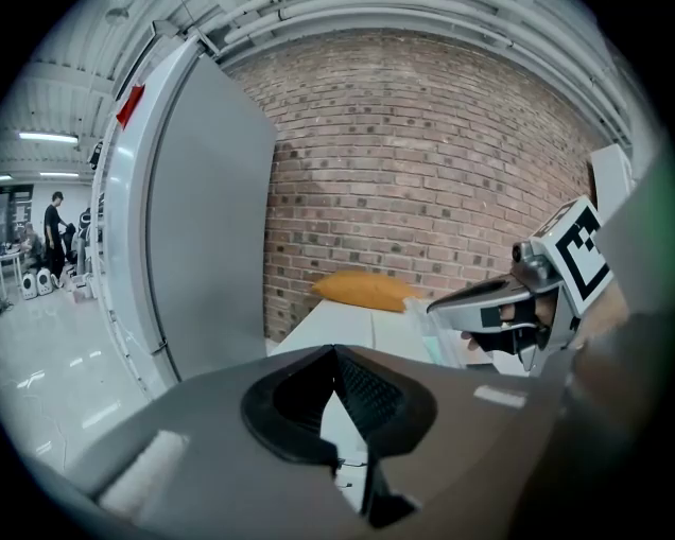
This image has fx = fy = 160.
Which one is more in the foreground, pixel 341,301 or pixel 296,181?

It looks like pixel 341,301 is nearer.

what depth is pixel 412,143 at

Somewhere near 56.7cm.

For this image, determine the depth of pixel 269,125.

53.0cm.

